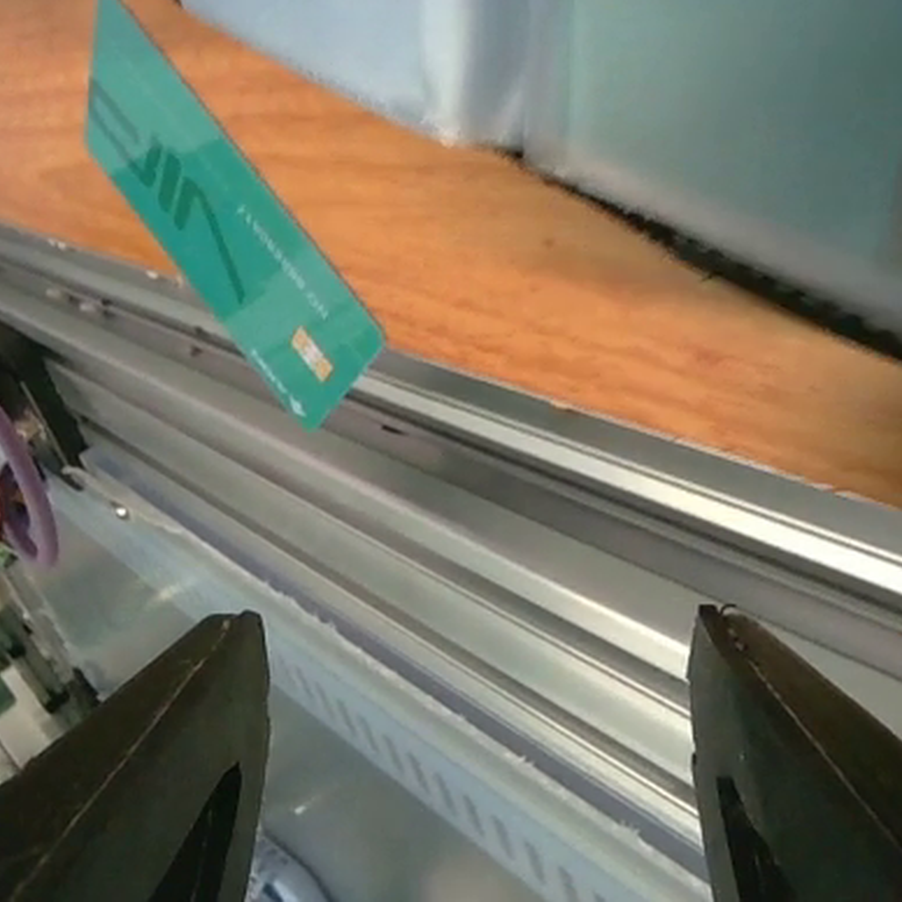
fingertip distance (the teal credit card located at column 187, row 180) (centimeters):
12.4
